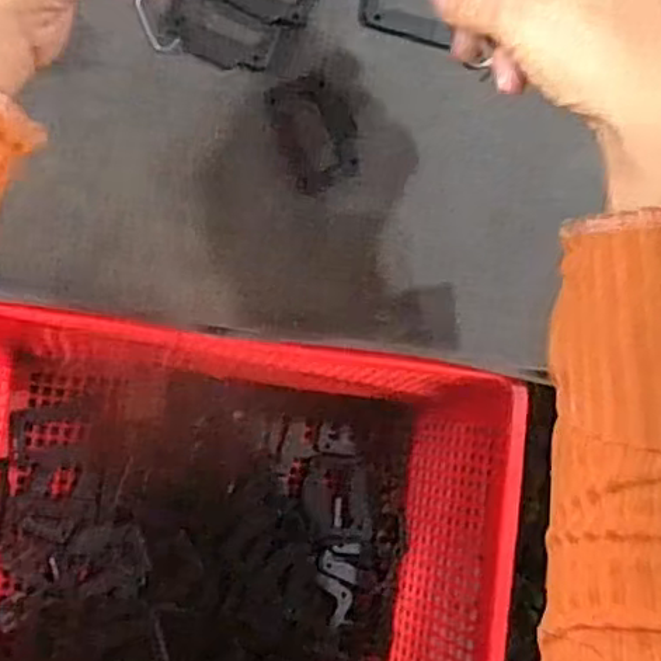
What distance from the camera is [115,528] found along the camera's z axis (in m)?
0.46

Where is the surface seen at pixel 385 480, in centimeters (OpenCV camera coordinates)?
(3.4, 9.5, 51.0)

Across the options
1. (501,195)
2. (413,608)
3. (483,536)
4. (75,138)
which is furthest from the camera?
(413,608)

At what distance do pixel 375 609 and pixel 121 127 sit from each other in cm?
32.5

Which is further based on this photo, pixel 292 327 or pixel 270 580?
pixel 270 580

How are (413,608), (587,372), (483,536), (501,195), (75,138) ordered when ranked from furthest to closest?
(413,608), (483,536), (501,195), (75,138), (587,372)

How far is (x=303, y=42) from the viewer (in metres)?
0.38

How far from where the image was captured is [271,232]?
37.7 centimetres

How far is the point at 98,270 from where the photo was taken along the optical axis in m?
0.36

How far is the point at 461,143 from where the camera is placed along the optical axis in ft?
1.29

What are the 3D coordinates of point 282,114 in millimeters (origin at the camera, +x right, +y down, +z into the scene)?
(-23, -101, 381)

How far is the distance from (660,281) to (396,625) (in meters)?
0.31

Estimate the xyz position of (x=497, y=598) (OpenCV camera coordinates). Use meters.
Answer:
(0.087, 0.141, 0.426)

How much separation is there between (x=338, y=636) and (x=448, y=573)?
0.08m

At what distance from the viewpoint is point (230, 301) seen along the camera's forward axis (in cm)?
37.1

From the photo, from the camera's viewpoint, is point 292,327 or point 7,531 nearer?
point 292,327

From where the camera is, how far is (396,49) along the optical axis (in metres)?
0.39

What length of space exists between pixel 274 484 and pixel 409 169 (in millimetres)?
211

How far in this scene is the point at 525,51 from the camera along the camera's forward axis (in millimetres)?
282

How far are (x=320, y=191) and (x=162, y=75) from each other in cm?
9.0

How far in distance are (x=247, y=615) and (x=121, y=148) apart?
0.906 ft

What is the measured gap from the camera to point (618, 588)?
0.29 m

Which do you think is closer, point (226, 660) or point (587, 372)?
point (587, 372)
